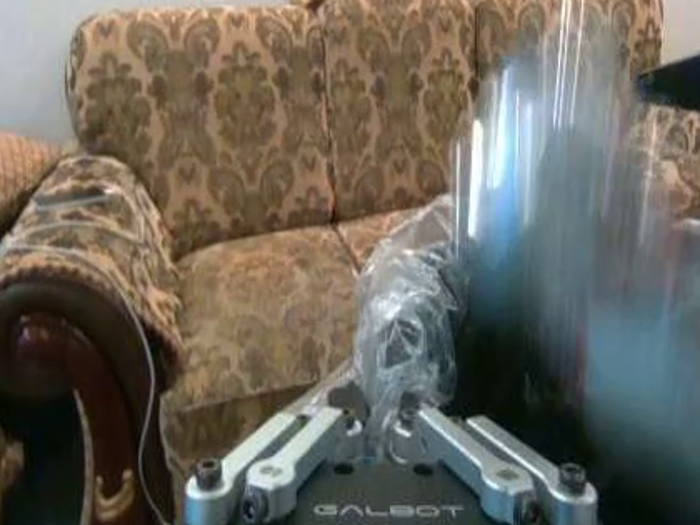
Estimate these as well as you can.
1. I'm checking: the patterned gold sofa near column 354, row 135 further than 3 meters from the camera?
No
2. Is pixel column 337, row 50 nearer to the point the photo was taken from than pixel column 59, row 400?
No
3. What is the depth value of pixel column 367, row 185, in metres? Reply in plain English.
Looks like 1.75 meters.
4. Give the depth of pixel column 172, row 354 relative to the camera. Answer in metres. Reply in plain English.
Estimated at 1.17 meters.
